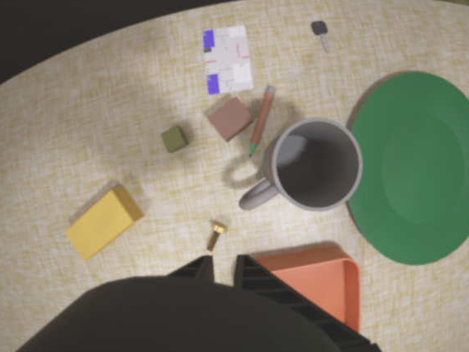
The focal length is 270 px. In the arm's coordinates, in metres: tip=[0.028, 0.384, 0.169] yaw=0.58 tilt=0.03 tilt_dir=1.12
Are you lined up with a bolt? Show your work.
Bolt: at (215, 235)
Going straight down, the gripper lands at: (236, 208)
Offset right in the image ≈ -0.024 m
Offset up in the image ≈ -0.027 m
Image right, in the arm's axes = (cos(yaw), sin(yaw)) = (cos(0.58), sin(0.58)) = (0.836, 0.548)
Image up, in the arm's axes = (-sin(yaw), cos(yaw)) = (-0.548, 0.836)
Move = offset right × image right + offset up × image up = -0.024 × (0.836, 0.548) + (-0.027) × (-0.548, 0.836) = (-0.005, -0.036) m
New position = tip + move = (0.028, 0.384) + (-0.005, -0.036) = (0.023, 0.348) m
Length of the move = √((-0.005)² + (-0.036)²) = 0.036 m
Lined up (within 0.02 m)? 0.036 ≥ 0.02, so no
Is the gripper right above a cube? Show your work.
Cube: at (174, 139)
Going straight down, the gripper lands at: (236, 208)
Offset right in the image ≈ -0.063 m
Offset up in the image ≈ 0.082 m
Image right, in the arm's axes = (cos(yaw), sin(yaw)) = (cos(0.58), sin(0.58)) = (0.836, 0.548)
Image up, in the arm's axes = (-sin(yaw), cos(yaw)) = (-0.548, 0.836)
Move = offset right × image right + offset up × image up = -0.063 × (0.836, 0.548) + 0.082 × (-0.548, 0.836) = (-0.098, 0.034) m
New position = tip + move = (0.028, 0.384) + (-0.098, 0.034) = (-0.070, 0.418) m
Length of the move = √((-0.098)² + 0.034²) = 0.104 m
Lined up (within 0.02 m)? 0.104 ≥ 0.02, so no
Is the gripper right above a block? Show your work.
Block: at (231, 119)
Going straight down, the gripper lands at: (236, 208)
Offset right in the image ≈ 0.001 m
Offset up in the image ≈ 0.098 m
Image right, in the arm's axes = (cos(yaw), sin(yaw)) = (cos(0.58), sin(0.58)) = (0.836, 0.548)
Image up, in the arm's axes = (-sin(yaw), cos(yaw)) = (-0.548, 0.836)
Move = offset right × image right + offset up × image up = 0.001 × (0.836, 0.548) + 0.098 × (-0.548, 0.836) = (-0.053, 0.082) m
New position = tip + move = (0.028, 0.384) + (-0.053, 0.082) = (-0.025, 0.466) m
Length of the move = √((-0.053)² + 0.082²) = 0.098 m
Lined up (within 0.02 m)? 0.098 ≥ 0.02, so no
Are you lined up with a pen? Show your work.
Pen: at (262, 119)
Going straight down, the gripper lands at: (236, 208)
Offset right in the image ≈ 0.034 m
Offset up in the image ≈ 0.100 m
Image right, in the arm's axes = (cos(yaw), sin(yaw)) = (cos(0.58), sin(0.58)) = (0.836, 0.548)
Image up, in the arm's axes = (-sin(yaw), cos(yaw)) = (-0.548, 0.836)
Move = offset right × image right + offset up × image up = 0.034 × (0.836, 0.548) + 0.100 × (-0.548, 0.836) = (-0.026, 0.102) m
New position = tip + move = (0.028, 0.384) + (-0.026, 0.102) = (0.002, 0.486) m
Length of the move = √((-0.026)² + 0.102²) = 0.105 m
Lined up (within 0.02 m)? 0.105 ≥ 0.02, so no
